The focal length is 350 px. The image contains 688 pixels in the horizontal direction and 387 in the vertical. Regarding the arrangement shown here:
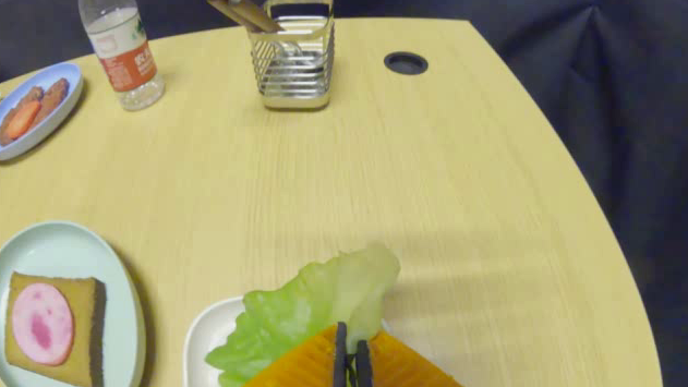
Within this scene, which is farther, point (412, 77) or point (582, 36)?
point (582, 36)

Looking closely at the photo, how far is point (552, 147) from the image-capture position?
0.305 metres

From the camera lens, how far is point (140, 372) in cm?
16.8

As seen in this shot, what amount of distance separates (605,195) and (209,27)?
930mm

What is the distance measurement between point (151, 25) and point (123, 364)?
0.681 meters

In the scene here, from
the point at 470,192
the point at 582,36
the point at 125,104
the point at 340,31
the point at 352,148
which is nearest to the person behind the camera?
the point at 470,192

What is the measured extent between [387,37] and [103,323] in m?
0.504

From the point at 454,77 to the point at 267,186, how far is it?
0.268 m

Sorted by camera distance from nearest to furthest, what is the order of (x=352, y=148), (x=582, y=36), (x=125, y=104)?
(x=352, y=148)
(x=125, y=104)
(x=582, y=36)

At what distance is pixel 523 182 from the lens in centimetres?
27.7

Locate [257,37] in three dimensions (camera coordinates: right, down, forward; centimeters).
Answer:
(-7.5, -15.1, 26.6)

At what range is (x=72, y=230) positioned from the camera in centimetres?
22.4

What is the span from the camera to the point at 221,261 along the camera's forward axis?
0.239 meters

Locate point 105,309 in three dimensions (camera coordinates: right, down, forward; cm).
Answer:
(-17.7, 10.0, 20.1)

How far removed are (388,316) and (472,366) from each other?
6.7 cm

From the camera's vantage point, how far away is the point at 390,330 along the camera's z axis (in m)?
0.203

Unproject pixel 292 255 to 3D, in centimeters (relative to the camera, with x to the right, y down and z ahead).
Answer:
(-3.6, 5.0, 24.1)

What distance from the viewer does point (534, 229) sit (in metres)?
0.245

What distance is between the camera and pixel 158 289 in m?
0.222

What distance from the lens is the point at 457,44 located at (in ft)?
1.453

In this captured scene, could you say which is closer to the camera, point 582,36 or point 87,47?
point 87,47

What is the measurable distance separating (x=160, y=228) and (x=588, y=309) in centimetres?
33.8

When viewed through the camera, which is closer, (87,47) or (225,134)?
(225,134)
